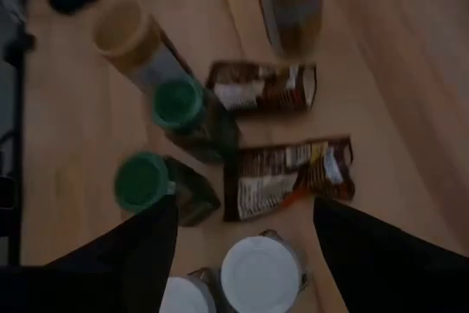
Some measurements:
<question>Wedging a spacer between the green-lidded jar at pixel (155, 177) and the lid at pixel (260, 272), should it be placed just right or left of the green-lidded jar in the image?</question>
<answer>Right.</answer>
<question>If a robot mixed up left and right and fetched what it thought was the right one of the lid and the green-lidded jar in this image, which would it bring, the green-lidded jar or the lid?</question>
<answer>The green-lidded jar.</answer>
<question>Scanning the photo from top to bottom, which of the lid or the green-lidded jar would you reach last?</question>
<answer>The lid.</answer>
